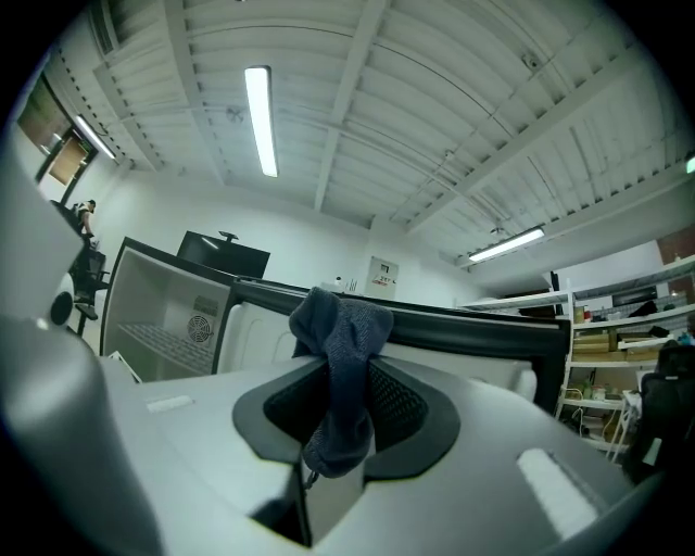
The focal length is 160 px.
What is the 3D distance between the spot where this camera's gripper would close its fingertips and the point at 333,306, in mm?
32

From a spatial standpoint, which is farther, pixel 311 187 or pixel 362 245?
pixel 362 245

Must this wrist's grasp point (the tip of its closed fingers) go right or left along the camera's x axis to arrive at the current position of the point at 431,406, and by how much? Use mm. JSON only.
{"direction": "right", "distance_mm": 37}

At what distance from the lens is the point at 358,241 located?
8.838ft

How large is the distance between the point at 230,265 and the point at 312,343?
2061 millimetres

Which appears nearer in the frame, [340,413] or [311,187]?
[340,413]

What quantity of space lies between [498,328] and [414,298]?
2720 millimetres

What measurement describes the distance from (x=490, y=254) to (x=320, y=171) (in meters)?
2.749

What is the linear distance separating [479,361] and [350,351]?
0.124m

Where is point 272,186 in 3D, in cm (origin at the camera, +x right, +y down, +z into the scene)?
(-125.8, -143.5, 232.0)

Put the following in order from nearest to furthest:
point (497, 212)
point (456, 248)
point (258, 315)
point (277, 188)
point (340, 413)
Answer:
point (340, 413) → point (258, 315) → point (497, 212) → point (277, 188) → point (456, 248)

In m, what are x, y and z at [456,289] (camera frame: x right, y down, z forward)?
(2.146, 0.291, 2.961)

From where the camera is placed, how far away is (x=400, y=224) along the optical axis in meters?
2.761

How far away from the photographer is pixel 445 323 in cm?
13.0

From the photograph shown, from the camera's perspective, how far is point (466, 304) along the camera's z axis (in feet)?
9.322

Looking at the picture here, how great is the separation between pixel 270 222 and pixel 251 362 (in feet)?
8.494

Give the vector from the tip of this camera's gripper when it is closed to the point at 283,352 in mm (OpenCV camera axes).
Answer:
(-72, 40, 72)

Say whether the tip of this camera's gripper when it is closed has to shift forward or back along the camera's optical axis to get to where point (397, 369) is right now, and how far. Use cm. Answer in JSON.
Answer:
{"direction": "back", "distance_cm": 2.9}

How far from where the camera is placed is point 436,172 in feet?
5.159

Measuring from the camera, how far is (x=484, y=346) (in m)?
0.113

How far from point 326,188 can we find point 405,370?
258.5 cm

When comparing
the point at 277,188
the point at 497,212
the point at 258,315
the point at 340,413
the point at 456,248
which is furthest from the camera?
the point at 456,248

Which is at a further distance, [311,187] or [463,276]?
[463,276]

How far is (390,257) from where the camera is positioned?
8.630 feet

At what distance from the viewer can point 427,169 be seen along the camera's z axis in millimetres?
1523

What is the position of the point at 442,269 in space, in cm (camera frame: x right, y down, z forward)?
(179.3, -9.9, 293.4)

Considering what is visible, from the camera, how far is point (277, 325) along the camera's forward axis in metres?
0.192
